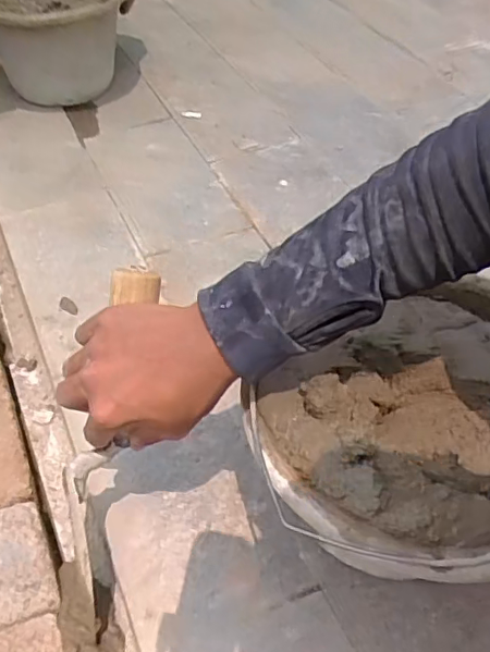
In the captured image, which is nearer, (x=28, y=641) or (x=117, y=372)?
(x=117, y=372)

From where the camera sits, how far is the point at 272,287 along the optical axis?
0.35 metres

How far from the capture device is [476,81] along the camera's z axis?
1.08m

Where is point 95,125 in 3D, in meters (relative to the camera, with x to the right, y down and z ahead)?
(-0.236, -0.314, 0.966)

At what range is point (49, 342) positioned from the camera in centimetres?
66.0

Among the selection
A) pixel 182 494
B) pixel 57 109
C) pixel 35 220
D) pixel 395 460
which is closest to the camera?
pixel 395 460

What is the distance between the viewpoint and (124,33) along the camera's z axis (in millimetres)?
1175

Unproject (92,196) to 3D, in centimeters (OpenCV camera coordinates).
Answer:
(-21.1, -17.8, 84.1)

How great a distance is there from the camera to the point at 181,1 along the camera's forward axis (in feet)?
4.19

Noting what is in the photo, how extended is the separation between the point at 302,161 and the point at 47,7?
490mm

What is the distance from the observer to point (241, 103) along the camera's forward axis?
3.294ft

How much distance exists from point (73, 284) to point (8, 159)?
0.991ft

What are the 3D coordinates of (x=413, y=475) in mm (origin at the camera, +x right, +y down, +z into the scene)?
(105, 94, 382)

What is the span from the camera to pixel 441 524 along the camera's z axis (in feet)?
1.17

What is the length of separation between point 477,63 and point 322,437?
3.133 feet

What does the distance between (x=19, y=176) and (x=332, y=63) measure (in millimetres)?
589

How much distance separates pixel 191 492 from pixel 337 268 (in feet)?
0.94

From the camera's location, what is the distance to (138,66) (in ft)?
3.63

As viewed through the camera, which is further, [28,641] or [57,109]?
[57,109]

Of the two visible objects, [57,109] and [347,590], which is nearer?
[347,590]

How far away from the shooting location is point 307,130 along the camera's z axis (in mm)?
946

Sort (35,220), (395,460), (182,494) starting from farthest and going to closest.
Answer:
(35,220) → (182,494) → (395,460)

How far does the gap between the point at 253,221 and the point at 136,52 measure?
547 millimetres
